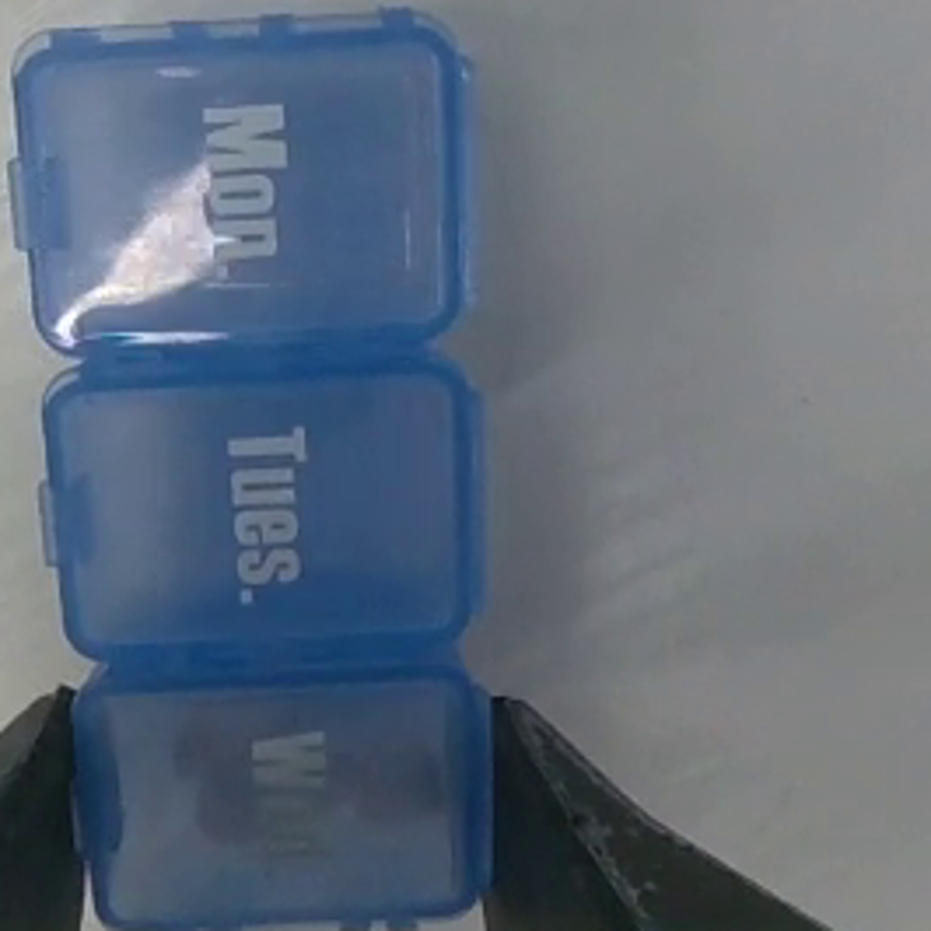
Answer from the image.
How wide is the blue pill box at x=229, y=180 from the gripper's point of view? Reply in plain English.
About 0.027 m.
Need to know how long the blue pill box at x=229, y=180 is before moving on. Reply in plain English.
Approximately 0.040 m.
